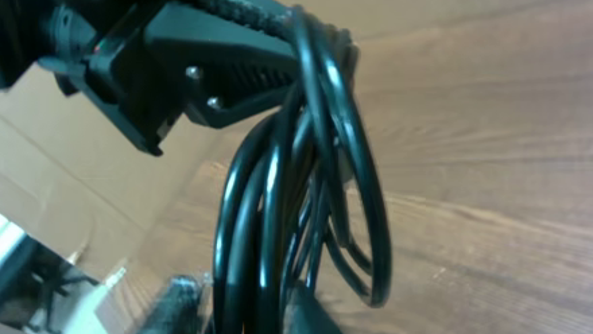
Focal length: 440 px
Input: Estimate the real-world distance between the spot at x=68, y=229 and the spot at x=49, y=286.
Output: Roughly 2.472 meters
Input: Please identify which of the spot at x=456, y=260 and the spot at x=123, y=170 is nearest the camera.
Output: The spot at x=456, y=260
Input: Where along the depth axis is the spot at x=68, y=229, counting from the camera?
Output: Roughly 0.901 meters
